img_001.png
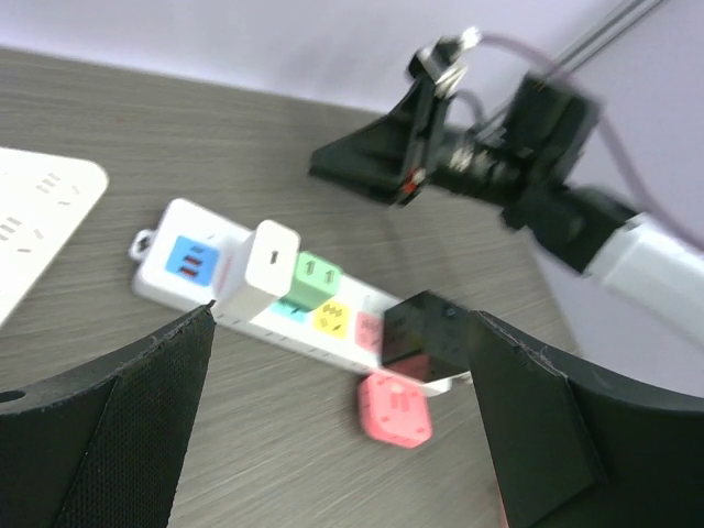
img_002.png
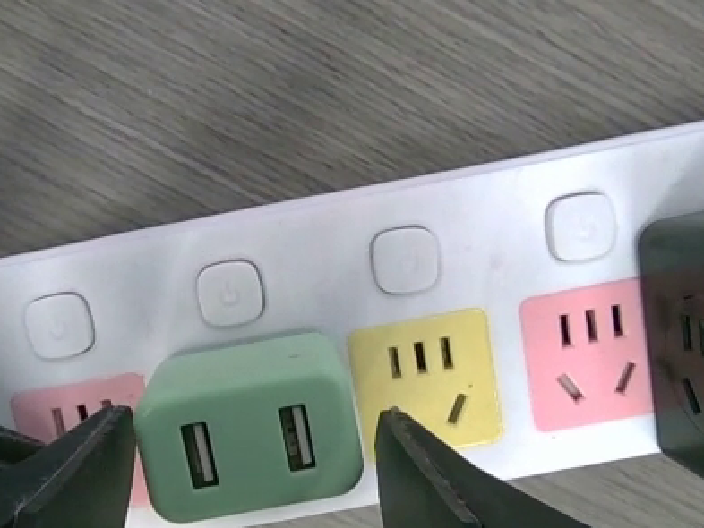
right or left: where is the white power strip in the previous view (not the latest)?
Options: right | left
left
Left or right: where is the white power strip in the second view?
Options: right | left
right
